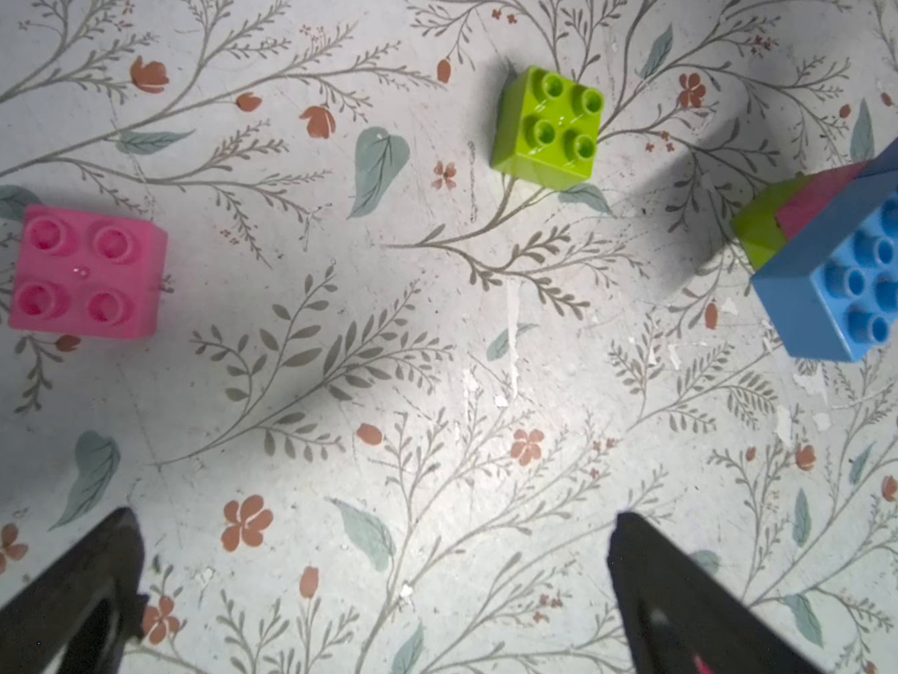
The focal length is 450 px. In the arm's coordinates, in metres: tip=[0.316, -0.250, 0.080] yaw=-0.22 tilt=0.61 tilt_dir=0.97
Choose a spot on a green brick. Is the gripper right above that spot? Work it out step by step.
Green brick: pixel (549, 127)
Spot straight below the gripper: (344, 453)
Error right in the image ≈ 0.066 m
Error up in the image ≈ 0.106 m
Image right, in the arm's axes = (cos(yaw), sin(yaw)) = (cos(-0.22), sin(-0.22)) = (0.976, -0.218)
Image up, in the arm's axes = (-sin(yaw), cos(yaw)) = (0.218, 0.976)
Move = error right · image right + error up · image up = 0.066 · (0.976, -0.218) + 0.106 · (0.218, 0.976) = (0.088, 0.089) m
New position = tip + move = (0.316, -0.250) + (0.088, 0.089) = (0.404, -0.161) m
Length of the move = √(0.088² + 0.089²) = 0.125 m
Lined up (within 0.02 m)? 0.125 ≥ 0.02, so no
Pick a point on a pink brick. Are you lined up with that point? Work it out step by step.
Pink brick: pixel (86, 271)
Spot straight below the gripper: (344, 453)
Error right in the image ≈ -0.075 m
Error up in the image ≈ 0.055 m
Image right, in the arm's axes = (cos(yaw), sin(yaw)) = (cos(-0.22), sin(-0.22)) = (0.976, -0.218)
Image up, in the arm's axes = (-sin(yaw), cos(yaw)) = (0.218, 0.976)
Move = error right · image right + error up · image up = -0.075 · (0.976, -0.218) + 0.055 · (0.218, 0.976) = (-0.061, 0.070) m
New position = tip + move = (0.316, -0.250) + (-0.061, 0.070) = (0.255, -0.180) m
Length of the move = √((-0.061)² + 0.070²) = 0.093 m
Lined up (within 0.02 m)? 0.093 ≥ 0.02, so no
